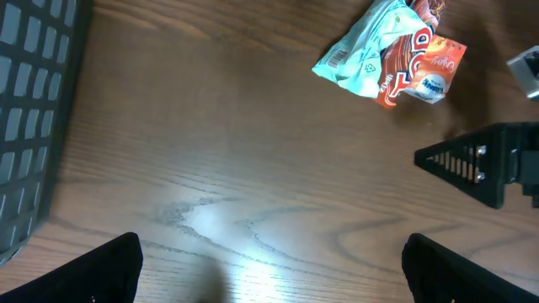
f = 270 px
Figure out the length of the packet at (429, 85). Roughly is fine.
Somewhere around 3 inches.
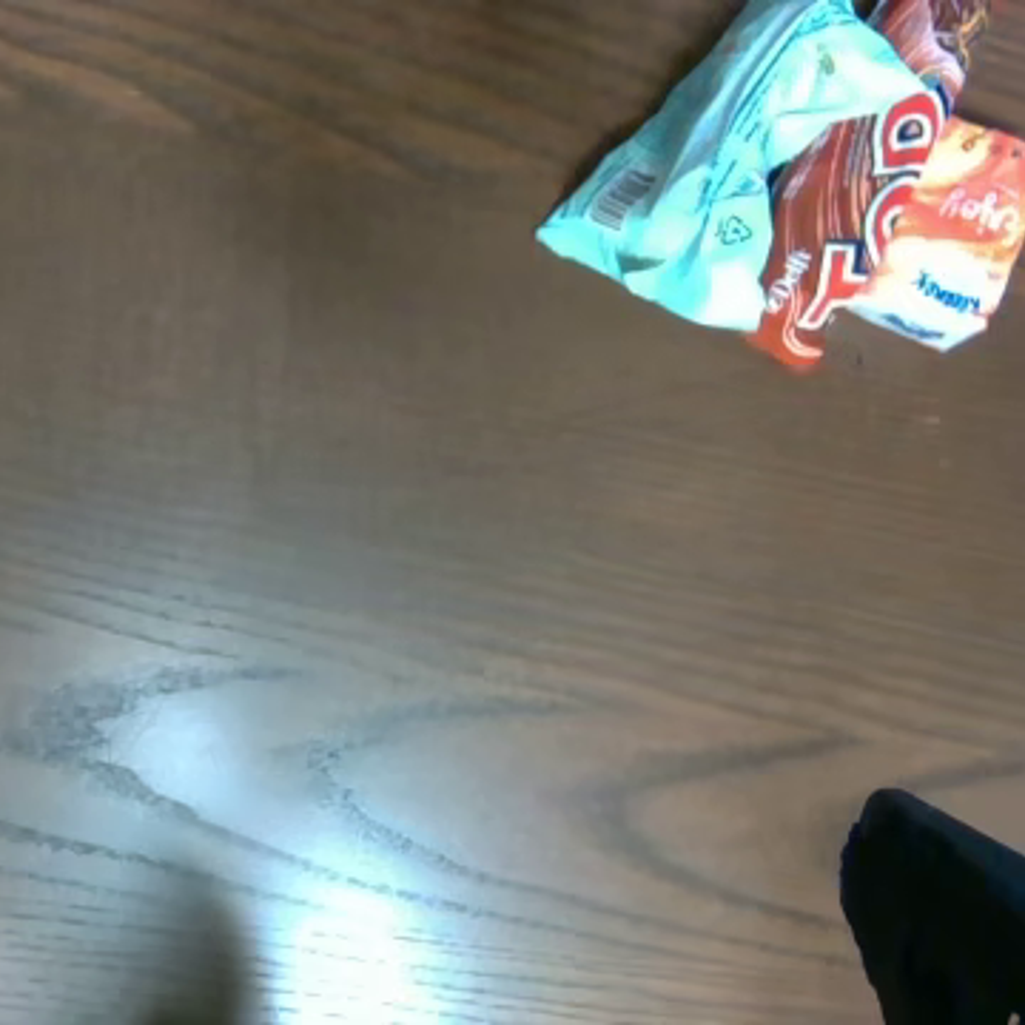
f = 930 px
Figure out the length of the close orange packet at (935, 294). Roughly is fine.
Somewhere around 3 inches.
